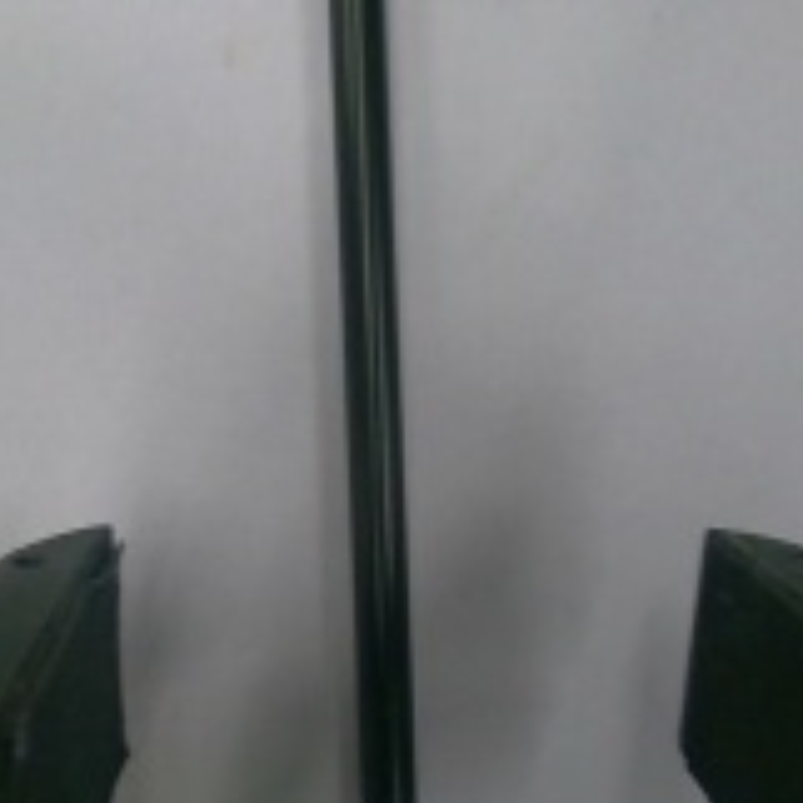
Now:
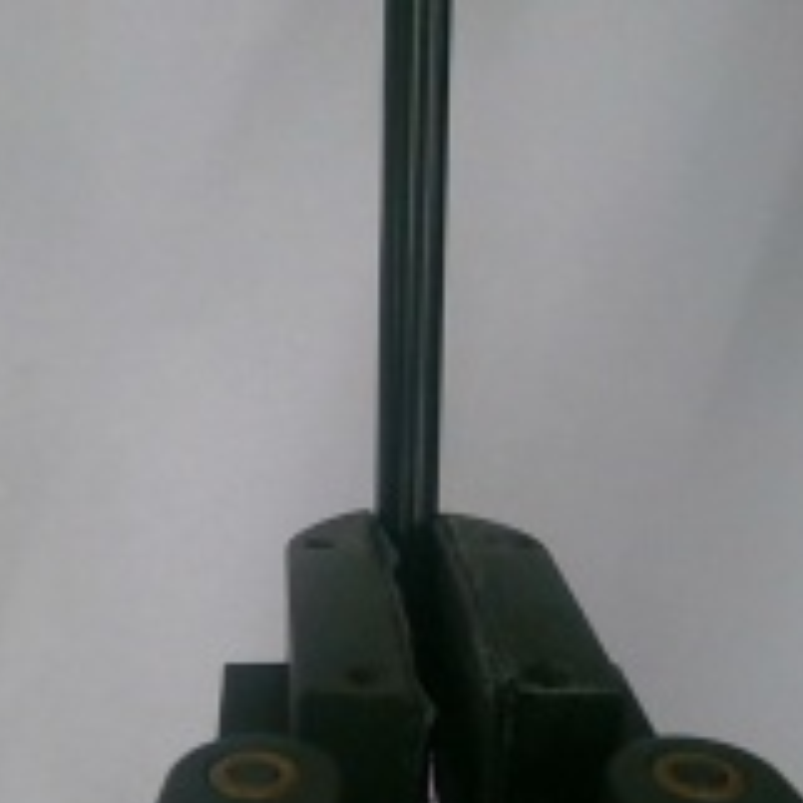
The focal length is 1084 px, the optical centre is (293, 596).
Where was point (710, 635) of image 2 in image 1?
out of view
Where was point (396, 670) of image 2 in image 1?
on the gripper
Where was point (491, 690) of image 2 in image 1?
on the gripper
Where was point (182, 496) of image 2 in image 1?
out of view
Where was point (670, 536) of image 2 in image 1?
out of view
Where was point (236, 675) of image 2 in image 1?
on the gripper
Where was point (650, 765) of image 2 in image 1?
on the gripper
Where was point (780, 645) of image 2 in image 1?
out of view
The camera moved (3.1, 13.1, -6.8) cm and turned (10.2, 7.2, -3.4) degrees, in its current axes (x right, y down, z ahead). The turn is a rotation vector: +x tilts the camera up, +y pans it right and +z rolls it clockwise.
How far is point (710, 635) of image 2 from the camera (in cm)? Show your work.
Same point in image 1: out of view, so can't triangulate
Depth by eye: about 19.4 cm
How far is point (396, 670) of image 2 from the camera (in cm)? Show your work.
Same point in image 1: it moves with the camera, so can't triangulate
Depth by eye: about 8.1 cm
